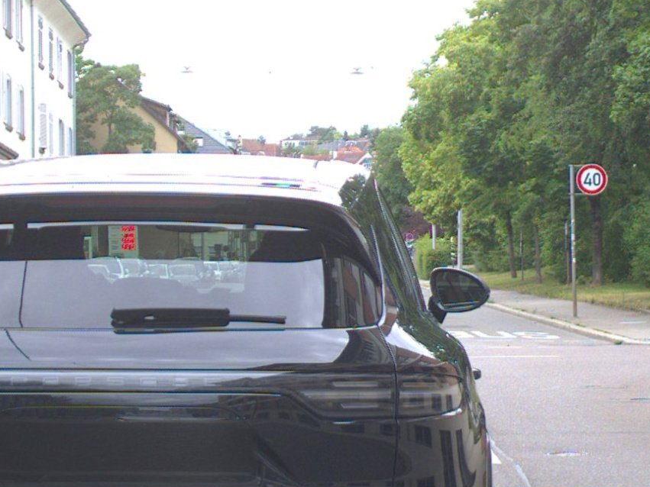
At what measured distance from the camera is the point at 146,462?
644 cm

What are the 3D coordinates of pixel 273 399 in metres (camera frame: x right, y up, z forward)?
(-0.13, -0.38, 6.46)

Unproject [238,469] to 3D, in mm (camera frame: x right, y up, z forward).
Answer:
(-212, -549, 6417)

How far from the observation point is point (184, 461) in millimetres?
6441

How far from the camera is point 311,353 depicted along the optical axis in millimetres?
6502

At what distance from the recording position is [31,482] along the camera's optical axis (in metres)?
6.42

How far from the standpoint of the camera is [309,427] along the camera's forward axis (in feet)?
21.2

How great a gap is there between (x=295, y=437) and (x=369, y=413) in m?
0.20

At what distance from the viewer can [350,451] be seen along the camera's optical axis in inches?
255

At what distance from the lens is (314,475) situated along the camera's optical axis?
21.5 ft

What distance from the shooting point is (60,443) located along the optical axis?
21.0 feet

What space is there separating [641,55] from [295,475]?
45.6 metres

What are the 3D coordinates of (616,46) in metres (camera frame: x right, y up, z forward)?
(5.75, 3.87, 51.50)

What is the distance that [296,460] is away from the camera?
6425 millimetres
